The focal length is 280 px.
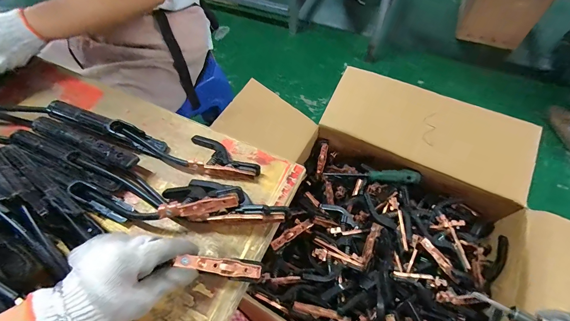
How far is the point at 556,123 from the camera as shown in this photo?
1413 mm

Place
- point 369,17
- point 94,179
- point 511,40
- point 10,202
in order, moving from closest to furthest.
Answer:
1. point 10,202
2. point 94,179
3. point 511,40
4. point 369,17

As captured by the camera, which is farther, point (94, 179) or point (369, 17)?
point (369, 17)

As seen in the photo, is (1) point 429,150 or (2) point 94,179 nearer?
(2) point 94,179

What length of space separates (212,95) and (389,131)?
1.662ft

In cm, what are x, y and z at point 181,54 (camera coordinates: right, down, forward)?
(-22.9, -23.6, 63.4)

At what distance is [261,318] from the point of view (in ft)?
1.57

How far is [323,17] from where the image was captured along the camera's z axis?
2.00 metres

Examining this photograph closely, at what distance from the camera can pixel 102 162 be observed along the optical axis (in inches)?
16.11

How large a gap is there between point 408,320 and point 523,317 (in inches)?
6.88

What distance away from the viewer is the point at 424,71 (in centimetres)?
160.1

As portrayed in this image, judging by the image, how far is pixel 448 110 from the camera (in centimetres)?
57.7

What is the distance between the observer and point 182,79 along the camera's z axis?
2.177ft

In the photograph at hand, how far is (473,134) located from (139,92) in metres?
0.75

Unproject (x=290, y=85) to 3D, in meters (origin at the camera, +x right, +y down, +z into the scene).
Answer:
(0.042, -0.527, 2.005)

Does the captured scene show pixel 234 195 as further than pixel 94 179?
No

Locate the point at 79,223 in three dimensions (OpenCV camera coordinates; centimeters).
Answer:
(-24.5, 7.6, 34.0)

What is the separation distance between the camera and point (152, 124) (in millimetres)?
459

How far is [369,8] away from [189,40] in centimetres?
158.4

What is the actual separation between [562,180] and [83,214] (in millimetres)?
1722

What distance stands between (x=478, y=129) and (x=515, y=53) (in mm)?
1795

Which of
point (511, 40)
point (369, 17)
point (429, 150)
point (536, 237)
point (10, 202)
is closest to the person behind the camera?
point (10, 202)

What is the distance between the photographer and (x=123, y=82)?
2.206 ft
